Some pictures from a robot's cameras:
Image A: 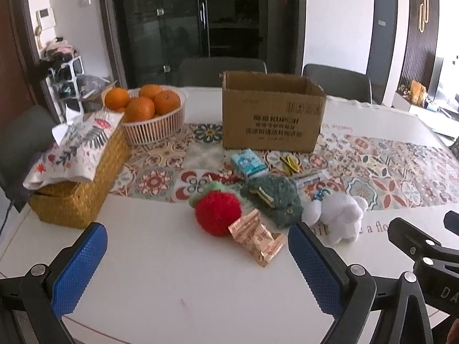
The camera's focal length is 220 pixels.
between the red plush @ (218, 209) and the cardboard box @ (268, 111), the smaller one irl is the red plush.
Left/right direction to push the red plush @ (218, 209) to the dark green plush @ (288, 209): right.
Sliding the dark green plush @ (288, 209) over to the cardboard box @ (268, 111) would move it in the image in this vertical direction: up.
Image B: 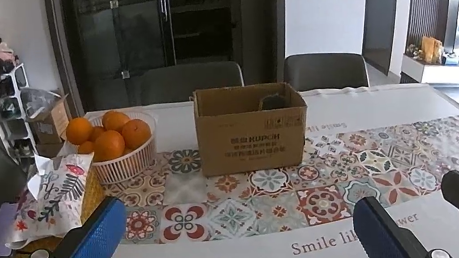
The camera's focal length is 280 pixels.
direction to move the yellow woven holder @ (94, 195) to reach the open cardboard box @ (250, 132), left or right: right
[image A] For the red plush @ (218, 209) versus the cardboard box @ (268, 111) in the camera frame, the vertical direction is down.
